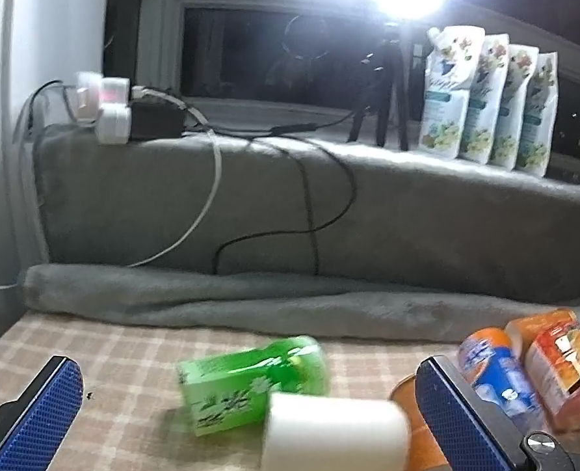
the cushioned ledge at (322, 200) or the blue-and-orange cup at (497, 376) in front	the blue-and-orange cup
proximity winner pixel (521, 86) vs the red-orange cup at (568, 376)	the red-orange cup at (568, 376)
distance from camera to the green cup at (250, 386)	287 mm
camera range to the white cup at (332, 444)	228 mm
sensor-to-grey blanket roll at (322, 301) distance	438 mm
